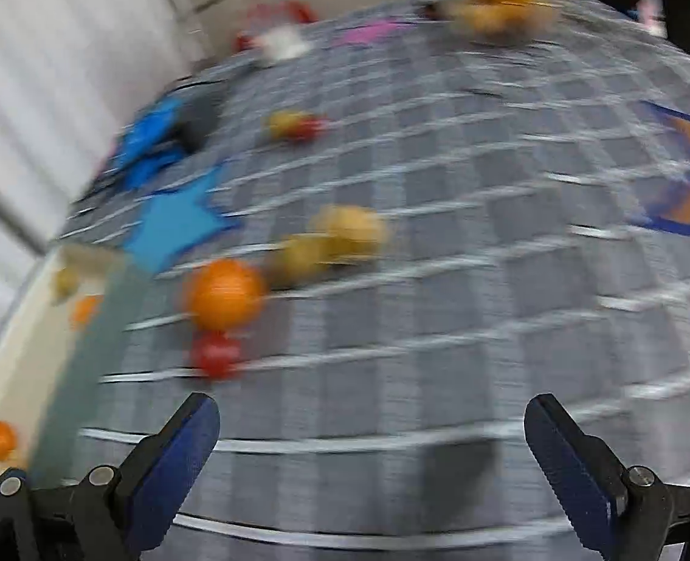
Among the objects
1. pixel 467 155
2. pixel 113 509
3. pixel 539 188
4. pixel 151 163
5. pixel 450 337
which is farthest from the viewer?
pixel 151 163

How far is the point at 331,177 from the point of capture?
0.22 m

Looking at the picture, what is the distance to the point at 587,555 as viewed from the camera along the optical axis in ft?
0.25

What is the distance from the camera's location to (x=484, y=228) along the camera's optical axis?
0.532 feet

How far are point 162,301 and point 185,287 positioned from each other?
20 millimetres

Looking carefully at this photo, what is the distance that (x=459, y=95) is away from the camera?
0.763 ft

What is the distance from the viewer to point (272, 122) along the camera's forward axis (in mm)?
274

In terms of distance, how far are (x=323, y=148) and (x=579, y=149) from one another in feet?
0.53

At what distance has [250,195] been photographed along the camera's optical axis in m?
0.24

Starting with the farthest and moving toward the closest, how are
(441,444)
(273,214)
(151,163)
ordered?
(151,163), (273,214), (441,444)

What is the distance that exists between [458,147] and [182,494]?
0.676 ft

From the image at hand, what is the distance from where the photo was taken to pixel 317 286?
17.6 centimetres

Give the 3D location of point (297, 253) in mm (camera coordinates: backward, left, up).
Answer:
(-170, 21, 12)

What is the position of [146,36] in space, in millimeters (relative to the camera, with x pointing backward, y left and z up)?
(-1182, 855, 1013)

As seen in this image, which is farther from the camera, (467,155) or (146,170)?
(146,170)

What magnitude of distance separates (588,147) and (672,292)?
0.318 feet

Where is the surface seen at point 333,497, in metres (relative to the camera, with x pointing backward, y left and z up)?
(-0.119, 0.005, -0.077)

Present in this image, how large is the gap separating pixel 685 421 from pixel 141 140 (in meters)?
0.48

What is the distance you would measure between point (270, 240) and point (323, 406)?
0.10 meters

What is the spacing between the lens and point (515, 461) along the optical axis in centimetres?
10.5

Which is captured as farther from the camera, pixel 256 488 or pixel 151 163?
pixel 151 163

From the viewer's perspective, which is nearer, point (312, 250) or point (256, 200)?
point (312, 250)

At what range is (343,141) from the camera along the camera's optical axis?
0.24 m
